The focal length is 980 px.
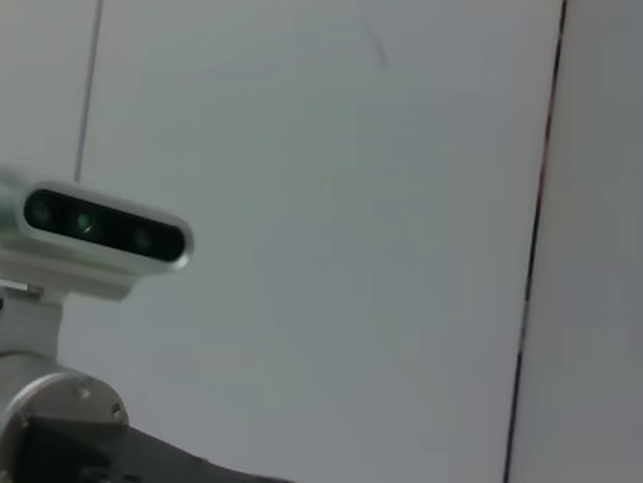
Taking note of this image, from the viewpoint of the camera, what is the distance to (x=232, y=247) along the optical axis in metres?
0.776

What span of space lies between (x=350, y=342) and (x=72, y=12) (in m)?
0.346

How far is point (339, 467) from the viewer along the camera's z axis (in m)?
0.828

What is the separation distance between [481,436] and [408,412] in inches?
2.93

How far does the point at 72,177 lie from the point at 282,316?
20.3cm

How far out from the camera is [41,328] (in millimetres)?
342

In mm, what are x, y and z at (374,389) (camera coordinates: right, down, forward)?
(44, 124, 834)

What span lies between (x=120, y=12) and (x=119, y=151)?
4.13 inches

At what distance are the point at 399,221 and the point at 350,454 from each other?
7.83 inches

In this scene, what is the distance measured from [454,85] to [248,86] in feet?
0.598

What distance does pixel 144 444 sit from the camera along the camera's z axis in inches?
12.14

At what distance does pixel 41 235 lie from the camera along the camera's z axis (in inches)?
12.40

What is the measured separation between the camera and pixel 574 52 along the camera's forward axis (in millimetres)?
857

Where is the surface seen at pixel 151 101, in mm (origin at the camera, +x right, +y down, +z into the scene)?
(-130, -108, 742)

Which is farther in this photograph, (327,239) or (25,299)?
(327,239)

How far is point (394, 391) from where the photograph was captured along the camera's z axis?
84.0 centimetres

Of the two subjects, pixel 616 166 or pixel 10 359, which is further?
pixel 616 166

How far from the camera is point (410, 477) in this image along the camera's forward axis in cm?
85.3

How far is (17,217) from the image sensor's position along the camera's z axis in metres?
0.309

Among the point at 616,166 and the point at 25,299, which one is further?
the point at 616,166

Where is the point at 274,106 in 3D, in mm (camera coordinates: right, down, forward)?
(-37, -108, 778)
